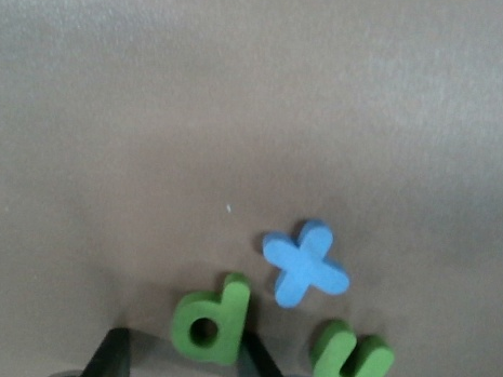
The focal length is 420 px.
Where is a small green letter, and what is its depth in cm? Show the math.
Pixel: (209, 322)
Edge pixels: (176, 309), (244, 322)
Span in pixels = √((244 - 176)² + (322 - 309)²) = 69 px
Physical span ≈ 2.3 cm
Distance from the camera = focal length × physical span / span in pixels = 420 × 2.3 / 69 = 14.0 cm
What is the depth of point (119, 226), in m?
0.142
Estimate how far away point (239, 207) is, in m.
0.137
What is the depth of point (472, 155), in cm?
12.7
